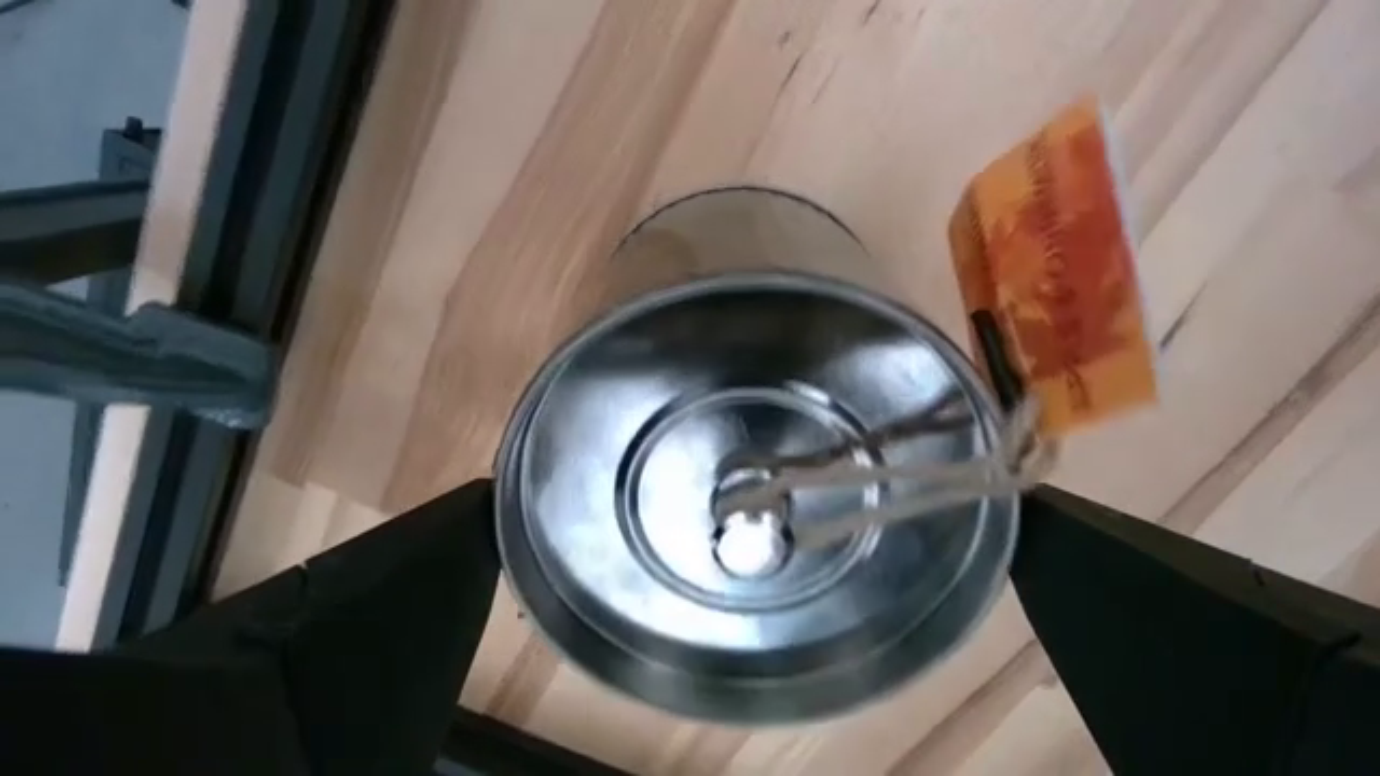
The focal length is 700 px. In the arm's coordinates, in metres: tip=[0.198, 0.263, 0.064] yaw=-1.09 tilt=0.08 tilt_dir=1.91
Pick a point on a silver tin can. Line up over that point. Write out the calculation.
Silver tin can: at (753, 537)
Going straight down, the gripper lands at: (760, 516)
Error right in the picture: about -0.002 m
Error up in the picture: about 0.010 m (as if seen from straight overhead; perspective puts the point's pixel below the landing spot)
Picture right, in the arm's axes = (cos(yaw), sin(yaw)) = (cos(-1.09), sin(-1.09)) = (0.462, -0.887)
Picture up, in the arm's axes = (-sin(yaw), cos(yaw)) = (0.887, 0.462)
Move = error right * picture right + error up * picture up = -0.002 * (0.462, -0.887) + 0.010 * (0.887, 0.462) = (0.008, 0.006) m
Target = tip + move = (0.198, 0.263) + (0.008, 0.006) = (0.206, 0.269) m
Distance to move = sqrt(0.008^2 + 0.006^2) = 0.010 m
Lined up before the move (within 0.02 m)? 0.010 < 0.02, so yes
